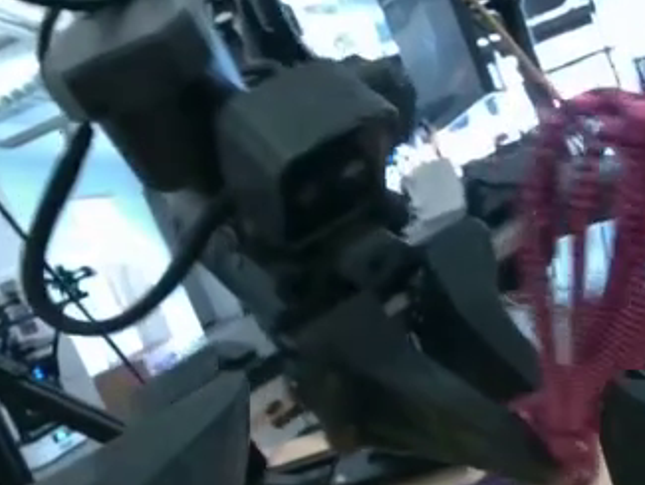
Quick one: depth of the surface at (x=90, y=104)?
The camera is 23.1 cm from the surface at (x=90, y=104).
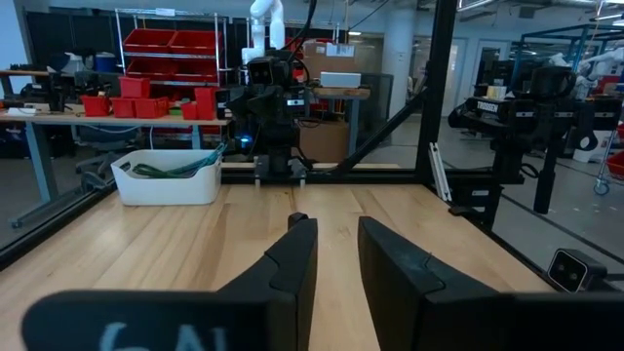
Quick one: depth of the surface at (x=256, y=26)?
The camera is 200.5 cm from the surface at (x=256, y=26).
